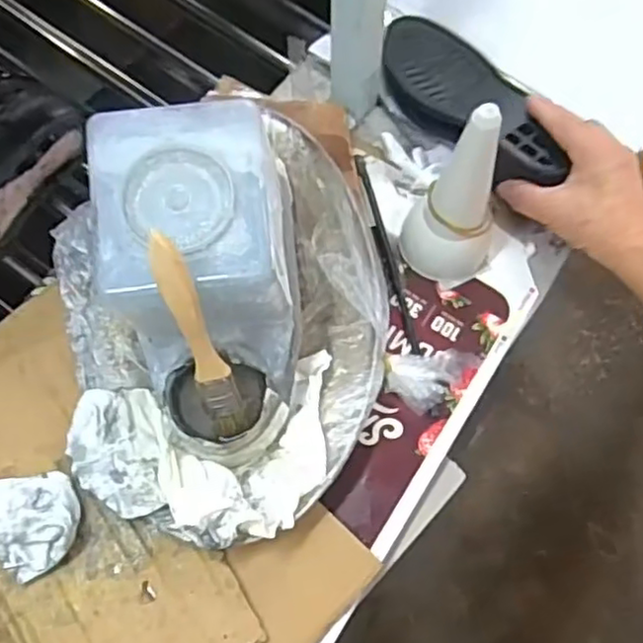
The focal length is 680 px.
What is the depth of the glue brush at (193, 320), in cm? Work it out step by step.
Edge pixels: (155, 229), (232, 433)
True size across the line of sight: about 12.3 cm
Size in the image = sqrt((232 - 155)^2 + (433 - 229)^2) = 218 px
Depth = focal length * true size / size in the image = 680 * 12.3 / 218 = 38.4 cm
